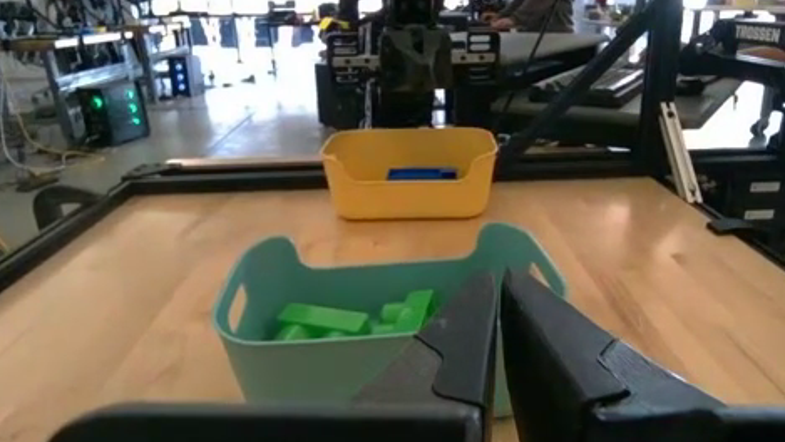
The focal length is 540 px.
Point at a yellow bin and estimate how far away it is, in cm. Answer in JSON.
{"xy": [365, 153], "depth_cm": 69.4}
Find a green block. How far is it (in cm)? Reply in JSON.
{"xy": [320, 318], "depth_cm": 35.4}
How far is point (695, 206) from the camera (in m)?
0.66
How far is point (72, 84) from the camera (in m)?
3.90
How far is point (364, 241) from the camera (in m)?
0.58
